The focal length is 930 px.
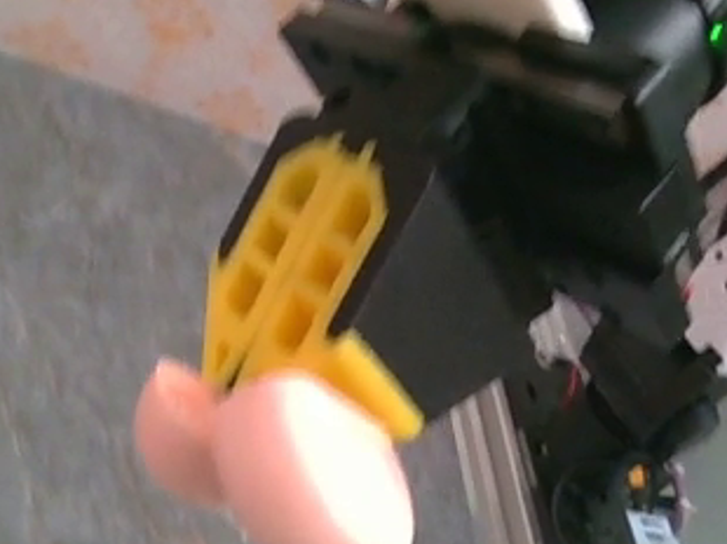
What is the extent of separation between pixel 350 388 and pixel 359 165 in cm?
4.4

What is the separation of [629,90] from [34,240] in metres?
0.441

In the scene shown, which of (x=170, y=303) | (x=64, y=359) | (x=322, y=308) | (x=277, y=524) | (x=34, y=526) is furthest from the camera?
(x=170, y=303)

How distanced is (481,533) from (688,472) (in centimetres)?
22.0

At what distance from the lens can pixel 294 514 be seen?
0.482 ft

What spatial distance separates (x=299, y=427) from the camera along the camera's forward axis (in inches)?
5.99

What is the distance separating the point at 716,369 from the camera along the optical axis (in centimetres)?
48.8

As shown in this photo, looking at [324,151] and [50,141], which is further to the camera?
[50,141]

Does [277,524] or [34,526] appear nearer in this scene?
[277,524]

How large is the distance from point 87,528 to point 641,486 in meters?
0.381

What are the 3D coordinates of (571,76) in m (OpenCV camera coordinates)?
(0.040, -0.037, 0.174)

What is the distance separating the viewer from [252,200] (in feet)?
0.675

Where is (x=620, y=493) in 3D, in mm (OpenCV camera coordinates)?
(170, 146, 590)

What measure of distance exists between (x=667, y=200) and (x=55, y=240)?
0.437m

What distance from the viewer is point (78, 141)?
615mm

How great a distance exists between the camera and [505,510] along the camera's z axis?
1.833 feet

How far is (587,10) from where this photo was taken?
19.6 centimetres

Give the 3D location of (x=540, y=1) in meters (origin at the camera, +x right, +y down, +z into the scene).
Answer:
(0.034, -0.052, 0.176)

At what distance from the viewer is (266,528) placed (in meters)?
0.149

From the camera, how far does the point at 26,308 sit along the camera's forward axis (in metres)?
0.504

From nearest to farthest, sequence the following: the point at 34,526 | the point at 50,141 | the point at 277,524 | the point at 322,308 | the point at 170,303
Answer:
the point at 277,524, the point at 322,308, the point at 34,526, the point at 170,303, the point at 50,141

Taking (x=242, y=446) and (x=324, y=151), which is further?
(x=324, y=151)

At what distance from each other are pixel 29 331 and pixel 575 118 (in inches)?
15.29
